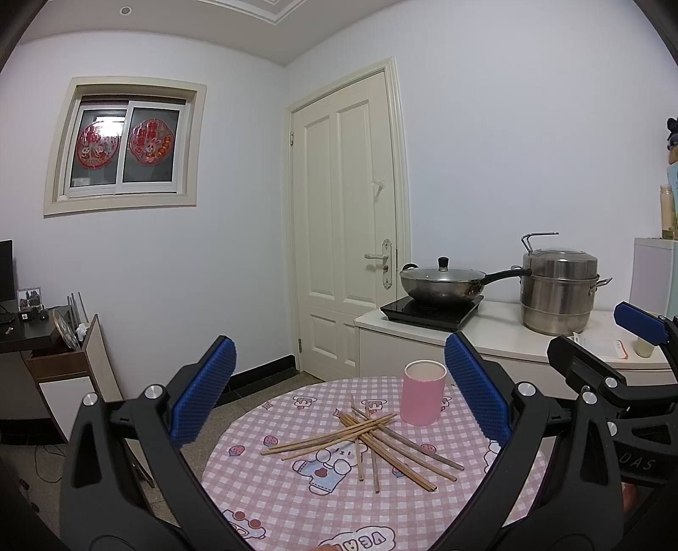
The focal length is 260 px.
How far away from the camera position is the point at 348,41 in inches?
52.04

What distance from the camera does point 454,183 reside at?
105.3 centimetres

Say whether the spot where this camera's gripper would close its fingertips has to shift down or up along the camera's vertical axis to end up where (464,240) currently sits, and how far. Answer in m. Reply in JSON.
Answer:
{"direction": "up", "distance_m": 0.124}

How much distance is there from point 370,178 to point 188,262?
3.855 feet

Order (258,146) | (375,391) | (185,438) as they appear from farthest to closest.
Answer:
1. (258,146)
2. (375,391)
3. (185,438)

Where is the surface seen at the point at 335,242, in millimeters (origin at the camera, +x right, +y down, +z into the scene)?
(-34, -116, 1574)

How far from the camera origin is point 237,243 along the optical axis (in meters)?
1.636

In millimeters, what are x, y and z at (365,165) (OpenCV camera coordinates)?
(131, -528, 1366)

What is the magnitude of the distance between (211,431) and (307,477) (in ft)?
4.202

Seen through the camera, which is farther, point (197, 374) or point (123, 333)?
point (123, 333)

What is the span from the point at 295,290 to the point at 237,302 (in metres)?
0.436

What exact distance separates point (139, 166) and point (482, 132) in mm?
1873

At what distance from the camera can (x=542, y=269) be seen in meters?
0.587

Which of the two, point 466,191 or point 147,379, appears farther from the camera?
point 147,379

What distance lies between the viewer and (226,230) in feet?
5.168

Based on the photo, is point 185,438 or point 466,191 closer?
point 185,438

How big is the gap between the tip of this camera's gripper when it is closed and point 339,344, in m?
1.594

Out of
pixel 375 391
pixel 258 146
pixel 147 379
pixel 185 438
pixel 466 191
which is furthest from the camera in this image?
pixel 258 146

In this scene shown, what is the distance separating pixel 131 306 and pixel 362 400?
4.529 feet

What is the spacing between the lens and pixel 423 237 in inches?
46.68

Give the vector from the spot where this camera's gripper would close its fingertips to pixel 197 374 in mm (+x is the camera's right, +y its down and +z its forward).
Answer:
(-53, 7, -51)

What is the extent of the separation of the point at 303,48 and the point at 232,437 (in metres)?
2.336

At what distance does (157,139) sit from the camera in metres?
1.233

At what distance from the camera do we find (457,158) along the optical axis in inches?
40.21

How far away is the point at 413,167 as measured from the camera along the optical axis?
46.33 inches

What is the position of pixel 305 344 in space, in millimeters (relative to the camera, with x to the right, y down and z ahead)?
(-269, 620, 1875)

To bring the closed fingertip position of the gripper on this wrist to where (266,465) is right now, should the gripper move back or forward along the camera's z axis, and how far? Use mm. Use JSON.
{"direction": "forward", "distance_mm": 182}
